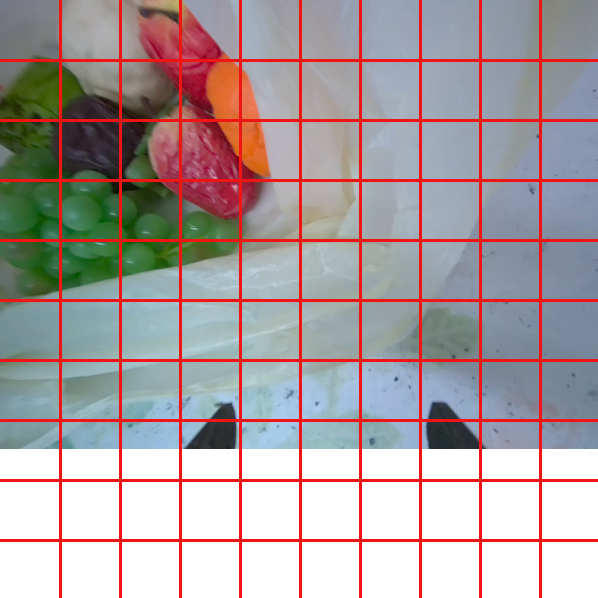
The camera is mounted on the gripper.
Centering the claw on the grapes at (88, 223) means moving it 13.9 cm left and 2.1 cm up.
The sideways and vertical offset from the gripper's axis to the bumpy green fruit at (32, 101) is 18.8 cm left and 7.9 cm up.
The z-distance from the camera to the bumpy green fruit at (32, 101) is 19.2 cm.
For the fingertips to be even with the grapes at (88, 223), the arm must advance 10.2 cm.
